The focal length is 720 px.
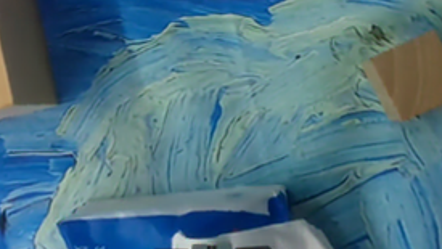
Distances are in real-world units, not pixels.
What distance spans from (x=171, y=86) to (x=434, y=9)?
0.126 meters

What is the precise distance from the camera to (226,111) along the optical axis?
33.4cm

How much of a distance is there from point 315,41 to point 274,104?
0.035 meters

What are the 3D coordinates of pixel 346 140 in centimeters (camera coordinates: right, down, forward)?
(5.7, 0.7, 33.0)

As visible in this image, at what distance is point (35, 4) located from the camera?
1.098ft

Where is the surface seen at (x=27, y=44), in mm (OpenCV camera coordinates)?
(-84, -35, 313)

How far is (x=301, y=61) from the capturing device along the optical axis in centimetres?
33.1

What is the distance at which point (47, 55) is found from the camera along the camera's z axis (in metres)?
0.336

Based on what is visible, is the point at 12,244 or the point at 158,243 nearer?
the point at 158,243

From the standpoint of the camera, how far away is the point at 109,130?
33.7 centimetres

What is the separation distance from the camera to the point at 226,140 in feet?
1.097

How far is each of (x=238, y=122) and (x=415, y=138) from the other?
8.0 centimetres

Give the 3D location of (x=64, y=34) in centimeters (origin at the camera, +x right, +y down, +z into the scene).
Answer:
(-7.3, -4.2, 33.7)

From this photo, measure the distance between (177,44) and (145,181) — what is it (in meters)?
0.064

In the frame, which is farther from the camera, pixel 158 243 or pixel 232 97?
pixel 232 97

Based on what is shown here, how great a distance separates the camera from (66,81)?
0.338m

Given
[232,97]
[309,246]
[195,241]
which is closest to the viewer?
[195,241]

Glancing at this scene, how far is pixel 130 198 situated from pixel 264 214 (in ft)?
0.211

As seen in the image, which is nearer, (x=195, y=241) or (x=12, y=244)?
(x=195, y=241)

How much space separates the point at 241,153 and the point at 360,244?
0.220ft

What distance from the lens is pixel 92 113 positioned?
0.337 meters

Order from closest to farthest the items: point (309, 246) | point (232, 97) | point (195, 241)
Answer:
1. point (195, 241)
2. point (309, 246)
3. point (232, 97)

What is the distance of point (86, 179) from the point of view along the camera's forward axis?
0.338 metres
